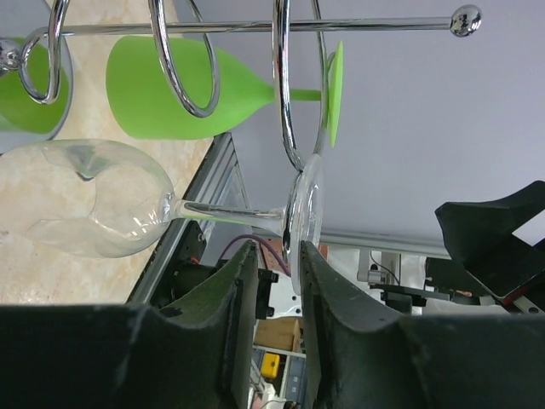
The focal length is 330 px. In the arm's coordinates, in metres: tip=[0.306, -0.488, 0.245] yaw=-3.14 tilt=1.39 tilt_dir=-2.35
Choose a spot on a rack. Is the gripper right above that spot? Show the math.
Rack: at (464, 21)
Spot straight below the gripper: (91, 237)
Offset right in the picture ~ 0.036 m
Offset up in the picture ~ 0.103 m
Picture right, in the arm's axes = (cos(yaw), sin(yaw)) = (cos(-3.14), sin(-3.14)) = (-1.000, -0.002)
Picture up, in the arm's axes = (-sin(yaw), cos(yaw)) = (0.002, -1.000)
Move = offset right * picture right + offset up * picture up = 0.036 * (-1.000, -0.002) + 0.103 * (0.002, -1.000) = (-0.036, -0.103) m
Goal = tip + move = (0.306, -0.488) + (-0.036, -0.103) = (0.270, -0.591) m
Length of the move = sqrt((-0.036)**2 + (-0.103)**2) = 0.109 m
Lined up (within 0.02 m)? 0.109 >= 0.02, so no
